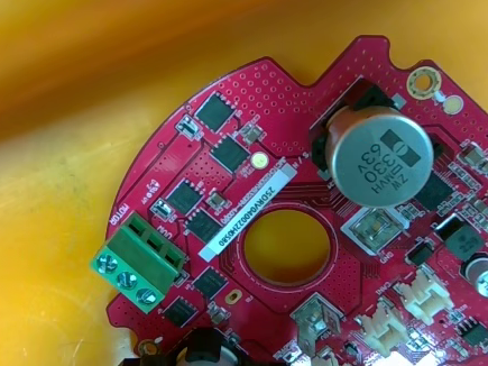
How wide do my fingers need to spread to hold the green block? 0.6 inches.
